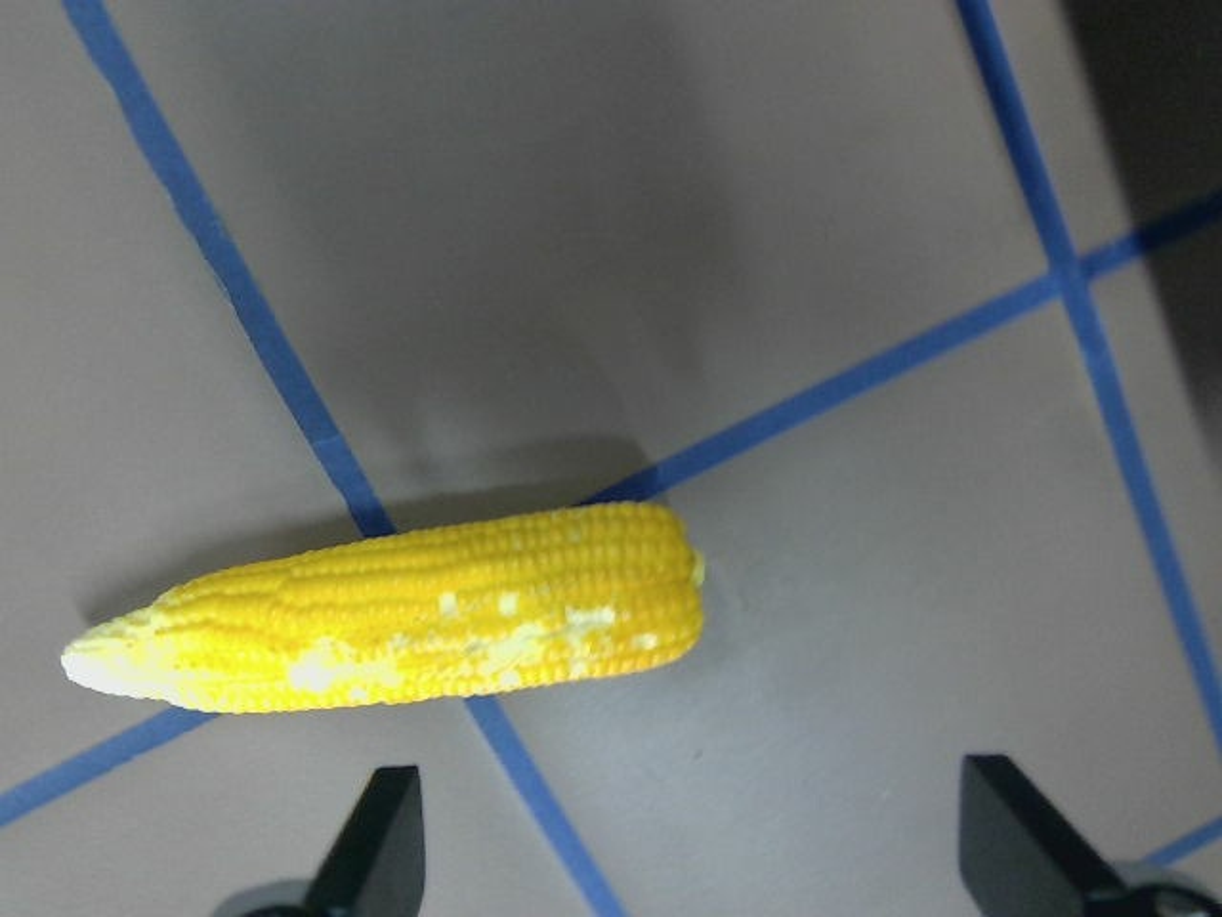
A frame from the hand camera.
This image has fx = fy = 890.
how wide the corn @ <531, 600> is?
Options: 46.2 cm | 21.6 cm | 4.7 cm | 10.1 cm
4.7 cm
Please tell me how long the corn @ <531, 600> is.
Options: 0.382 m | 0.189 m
0.189 m
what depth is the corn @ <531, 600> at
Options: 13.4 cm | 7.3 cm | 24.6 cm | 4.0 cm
24.6 cm
